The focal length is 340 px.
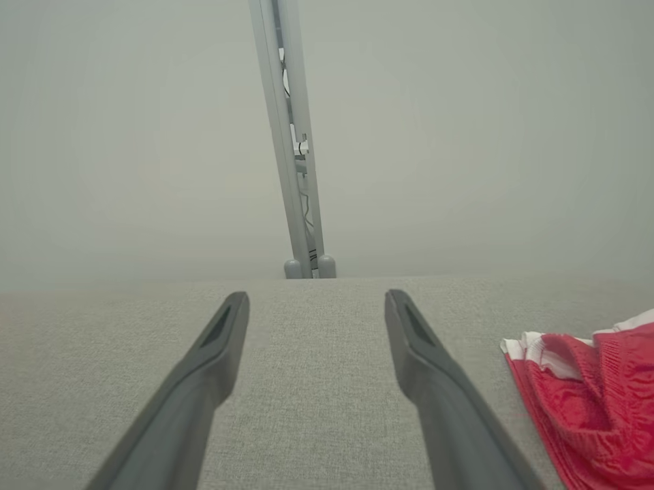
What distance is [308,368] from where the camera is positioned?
0.276 metres

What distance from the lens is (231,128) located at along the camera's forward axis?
2.111 feet

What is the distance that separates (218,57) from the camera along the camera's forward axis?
1.942 ft

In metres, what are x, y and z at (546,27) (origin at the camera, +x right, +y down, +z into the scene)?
(0.337, -0.336, 0.545)

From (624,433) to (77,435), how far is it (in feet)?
1.169

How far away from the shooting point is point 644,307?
0.333 m

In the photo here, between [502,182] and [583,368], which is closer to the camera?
[583,368]

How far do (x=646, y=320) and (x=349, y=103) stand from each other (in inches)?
20.63

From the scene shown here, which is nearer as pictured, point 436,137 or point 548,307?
point 548,307

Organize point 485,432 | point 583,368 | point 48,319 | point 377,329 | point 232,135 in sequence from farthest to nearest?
point 232,135
point 48,319
point 377,329
point 583,368
point 485,432

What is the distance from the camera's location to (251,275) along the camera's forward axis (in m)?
0.780

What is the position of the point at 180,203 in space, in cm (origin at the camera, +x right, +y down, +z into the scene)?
(-31.3, -8.8, 71.1)

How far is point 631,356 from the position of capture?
222 millimetres

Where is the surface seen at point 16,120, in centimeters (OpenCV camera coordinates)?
(-62.9, -25.4, 65.5)

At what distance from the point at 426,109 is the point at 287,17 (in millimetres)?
276

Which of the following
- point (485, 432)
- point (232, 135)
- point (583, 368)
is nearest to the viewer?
point (485, 432)

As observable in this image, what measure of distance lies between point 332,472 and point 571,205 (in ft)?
2.258

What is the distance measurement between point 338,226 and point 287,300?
360 mm

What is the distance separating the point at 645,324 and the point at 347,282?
0.281 meters

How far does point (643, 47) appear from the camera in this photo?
542mm

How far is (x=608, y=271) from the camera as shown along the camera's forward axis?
27.85 inches

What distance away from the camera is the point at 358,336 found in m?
0.312

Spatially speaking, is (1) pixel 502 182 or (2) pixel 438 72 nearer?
(2) pixel 438 72
